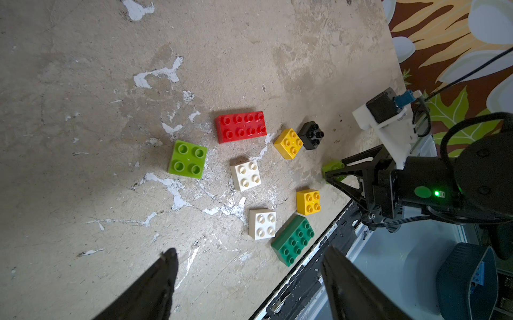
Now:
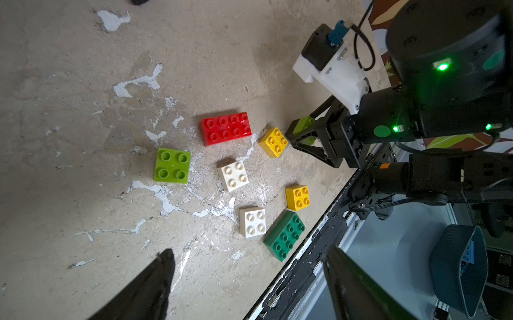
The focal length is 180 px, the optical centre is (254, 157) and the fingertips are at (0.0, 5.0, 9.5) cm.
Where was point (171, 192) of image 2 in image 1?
[183, 187]
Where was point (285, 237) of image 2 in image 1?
[294, 242]
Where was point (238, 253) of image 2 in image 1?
[245, 254]
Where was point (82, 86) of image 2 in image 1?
[104, 73]
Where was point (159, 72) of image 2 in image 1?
[179, 65]
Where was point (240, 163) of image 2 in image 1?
[254, 163]
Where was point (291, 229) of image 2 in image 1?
[300, 234]
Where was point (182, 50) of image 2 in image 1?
[202, 44]
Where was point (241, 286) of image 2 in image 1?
[246, 288]
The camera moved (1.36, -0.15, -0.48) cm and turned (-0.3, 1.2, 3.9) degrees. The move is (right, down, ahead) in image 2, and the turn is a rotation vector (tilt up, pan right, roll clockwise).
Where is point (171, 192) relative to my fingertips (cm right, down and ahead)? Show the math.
Same point in image 1: (183, 187)
Lens distortion: small
With the camera's turn undone = (183, 187) rotated by (0.3, -1.2, -3.9) degrees = (181, 191)
Shift in x = 181 − 171 = 10 px
Pixels from centre = 181 − 254 = -73 px
Depth = (focal length × move right − pixels from centre × move ahead) ÷ shift = (180 × 1.36 − (-73) × (-0.48)) ÷ 10 = (244.8 − 35.04) ÷ 10 = 209.76 ÷ 10 = 21.0 cm
Right of the camera ≈ -9.6 cm
Down from the camera ≈ 3.9 cm
Offset = (right, down, depth) − fingertips = (-9.6, 3.9, 21.0) − (0.0, 5.0, 9.5) = (-9.6, -1.1, 11.5) cm
Between the fingers? no
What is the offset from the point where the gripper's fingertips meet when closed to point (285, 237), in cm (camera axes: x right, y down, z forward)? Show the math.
Same point in image 1: (294, 242)
Lens distortion: small, but non-square pixels can throw off triangulation
Depth by eye ≈ 26.9 cm
Right of the camera ≈ 4.7 cm
Down from the camera ≈ 11.3 cm
Offset = (right, down, depth) − fingertips = (4.7, 11.3, 26.9) − (0.0, 5.0, 9.5) = (4.7, 6.3, 17.4) cm
Between the fingers? no
